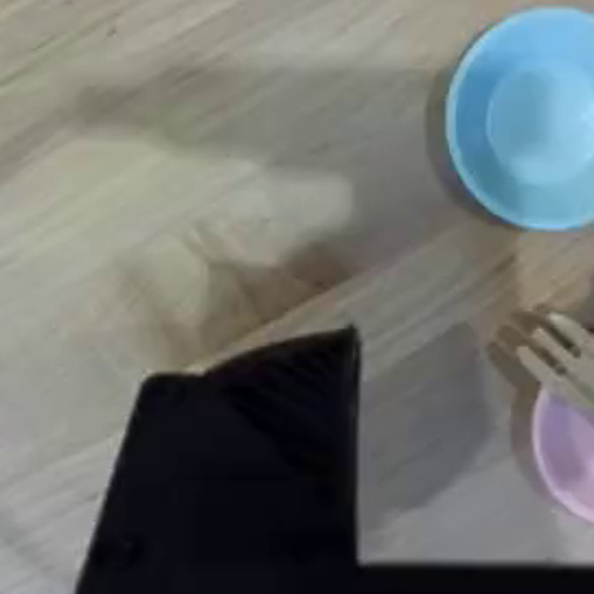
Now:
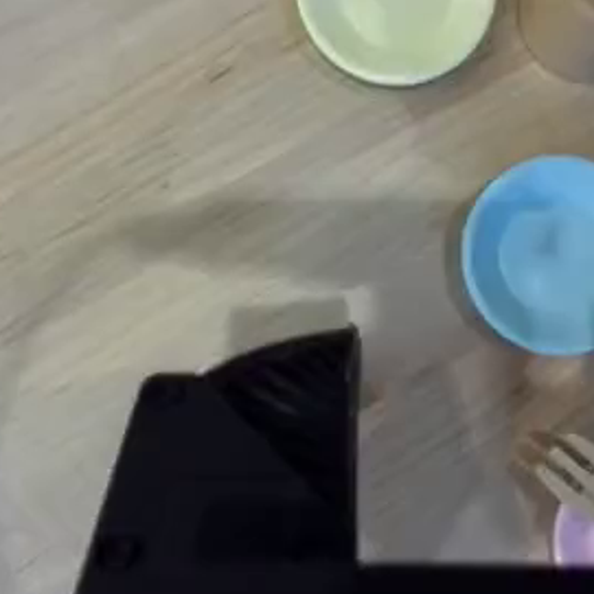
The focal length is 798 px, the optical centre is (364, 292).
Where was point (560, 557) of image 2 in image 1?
[538, 441]
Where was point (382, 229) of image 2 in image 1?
[358, 87]
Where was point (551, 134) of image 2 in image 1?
out of view
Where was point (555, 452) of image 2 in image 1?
[538, 334]
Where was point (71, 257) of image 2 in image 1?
[7, 113]
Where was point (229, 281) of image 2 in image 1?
[187, 144]
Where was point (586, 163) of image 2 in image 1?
[587, 15]
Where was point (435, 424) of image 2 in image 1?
[412, 302]
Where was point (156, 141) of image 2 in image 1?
out of view
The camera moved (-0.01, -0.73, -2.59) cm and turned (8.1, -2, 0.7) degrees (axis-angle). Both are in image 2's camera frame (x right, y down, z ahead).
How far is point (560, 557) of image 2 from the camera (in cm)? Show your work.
Same point in image 1: (538, 441)
Lens distortion: small
Without the rotation = (538, 441) rotated by (-8.1, 2, -0.7) degrees = (577, 561)
Parallax in x = 577 - 560 = 17 px
Pixels from centre = 577 - 364 = 213 px
Depth = (focal length * move right - pixels from centre * move ahead) / parallax = (798 * (-0.01) - 213 * (-2.59)) / 17 = (-7.98 - (-551.67)) / 17 = 543.69 / 17 = 32.0 cm
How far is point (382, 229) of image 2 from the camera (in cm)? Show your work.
Same point in image 1: (358, 87)
Lens distortion: small
Without the rotation = (358, 87) rotated by (-8.1, 2, -0.7) degrees = (384, 204)
Parallax in y = 204 - 229 = -25 px
Pixels from centre = 204 - 292 = -88 px
Depth = (focal length * move down - pixels from centre * move ahead) / parallax = (798 * (-0.73) - (-88) * (-2.59)) / (-25) = (-582.54 - 227.92) / (-25) = -810.46 / (-25) = 32.4 cm
